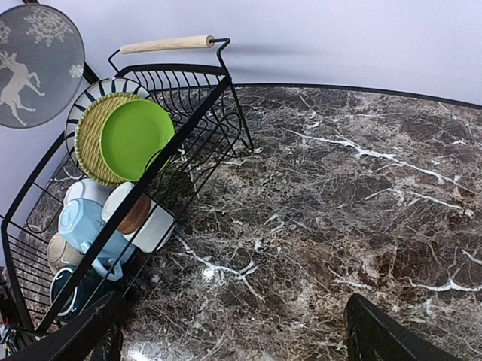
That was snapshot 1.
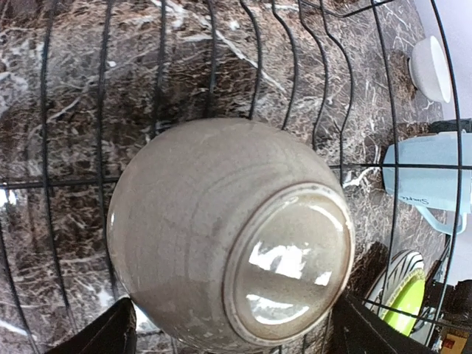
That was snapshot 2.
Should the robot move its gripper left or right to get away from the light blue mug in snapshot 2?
left
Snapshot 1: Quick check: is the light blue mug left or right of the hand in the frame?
left
